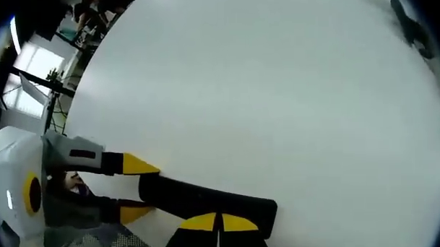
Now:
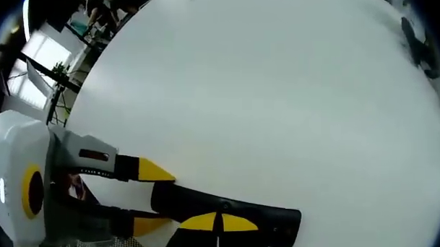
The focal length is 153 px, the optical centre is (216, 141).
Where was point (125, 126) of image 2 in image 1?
[115, 123]
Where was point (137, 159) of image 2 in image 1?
[121, 154]
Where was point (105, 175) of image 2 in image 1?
[93, 171]
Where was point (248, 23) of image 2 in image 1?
[225, 13]
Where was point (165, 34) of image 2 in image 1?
[149, 32]
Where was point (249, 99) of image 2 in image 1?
[222, 87]
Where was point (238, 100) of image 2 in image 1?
[212, 89]
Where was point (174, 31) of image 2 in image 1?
[157, 28]
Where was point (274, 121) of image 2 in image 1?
[246, 107]
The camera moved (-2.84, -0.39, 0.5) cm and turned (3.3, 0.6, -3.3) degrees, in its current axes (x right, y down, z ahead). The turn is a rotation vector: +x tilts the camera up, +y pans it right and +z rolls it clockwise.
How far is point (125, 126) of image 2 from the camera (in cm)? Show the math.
Match in image 1: (115, 123)
Lens distortion: too large to triangulate
Estimated depth ≈ 22.1 cm
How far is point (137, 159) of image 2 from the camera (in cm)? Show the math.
Match in image 1: (121, 154)
Lens distortion: too large to triangulate
Estimated depth ≈ 12.8 cm
